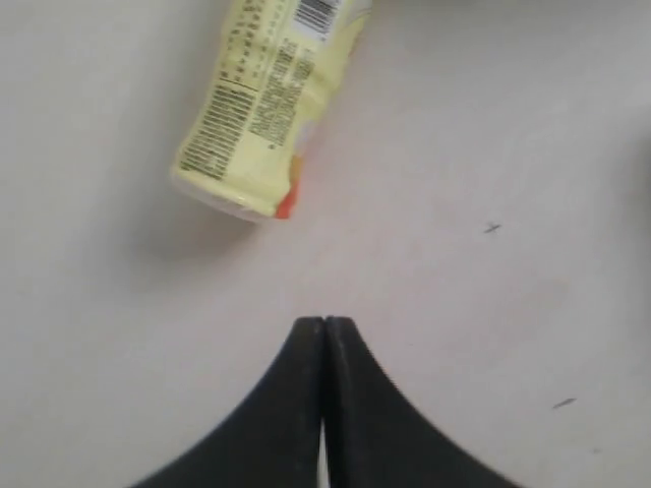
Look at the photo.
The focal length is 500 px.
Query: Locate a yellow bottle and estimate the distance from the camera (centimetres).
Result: <270, 102>, 23 centimeters
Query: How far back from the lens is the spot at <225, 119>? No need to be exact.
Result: 23 centimeters
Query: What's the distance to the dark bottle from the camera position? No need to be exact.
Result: Not in the image
